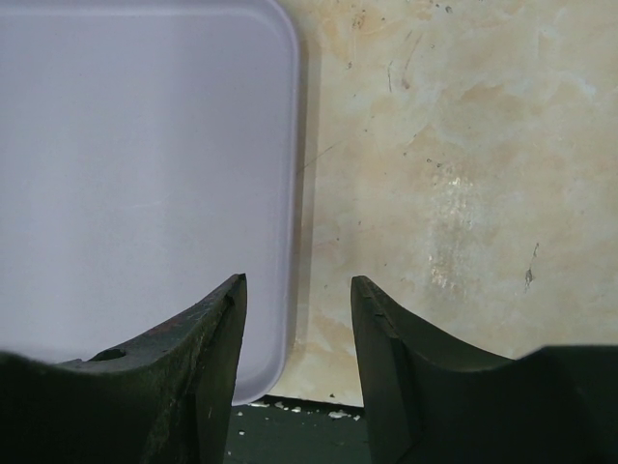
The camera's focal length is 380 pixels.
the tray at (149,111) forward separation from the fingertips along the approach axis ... 4 inches.
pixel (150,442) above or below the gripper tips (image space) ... Below.
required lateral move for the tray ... Left.
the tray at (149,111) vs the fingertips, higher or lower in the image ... Higher.
